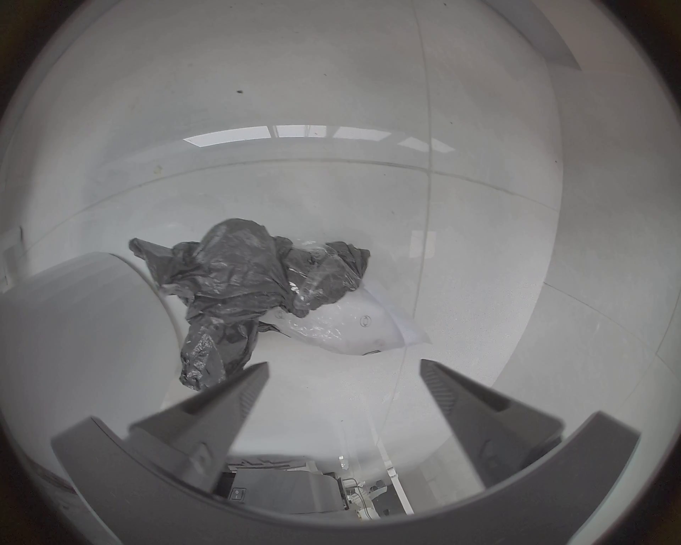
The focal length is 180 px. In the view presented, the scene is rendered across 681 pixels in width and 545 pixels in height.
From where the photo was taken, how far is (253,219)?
0.150m

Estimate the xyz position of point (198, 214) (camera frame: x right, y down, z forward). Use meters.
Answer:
(-0.129, -0.053, 0.135)

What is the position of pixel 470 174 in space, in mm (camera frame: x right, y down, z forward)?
(161, -123, 182)

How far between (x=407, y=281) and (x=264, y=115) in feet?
0.732

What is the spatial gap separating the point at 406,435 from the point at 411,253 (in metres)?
0.594

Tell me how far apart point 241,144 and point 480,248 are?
0.317 metres

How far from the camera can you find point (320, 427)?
0.295 meters

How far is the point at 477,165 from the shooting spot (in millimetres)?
180

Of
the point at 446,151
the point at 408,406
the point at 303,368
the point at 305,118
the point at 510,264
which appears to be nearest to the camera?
the point at 305,118

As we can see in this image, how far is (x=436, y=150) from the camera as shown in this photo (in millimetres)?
163

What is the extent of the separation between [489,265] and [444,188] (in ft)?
0.533

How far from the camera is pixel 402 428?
1.310 feet

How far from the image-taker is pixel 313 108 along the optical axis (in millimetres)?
124

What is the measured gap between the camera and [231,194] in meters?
0.138

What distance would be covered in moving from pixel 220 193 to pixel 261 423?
357mm

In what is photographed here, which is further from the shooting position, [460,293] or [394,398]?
[394,398]

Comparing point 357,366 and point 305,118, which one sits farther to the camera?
point 357,366

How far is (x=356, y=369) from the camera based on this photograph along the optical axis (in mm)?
245

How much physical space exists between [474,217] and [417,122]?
14.1 cm

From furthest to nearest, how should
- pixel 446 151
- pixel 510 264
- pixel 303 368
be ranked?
pixel 510 264 → pixel 303 368 → pixel 446 151

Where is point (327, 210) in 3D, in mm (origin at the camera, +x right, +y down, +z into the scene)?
(-13, -58, 163)

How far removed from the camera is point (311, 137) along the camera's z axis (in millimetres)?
135

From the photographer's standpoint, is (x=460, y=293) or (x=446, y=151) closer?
(x=446, y=151)
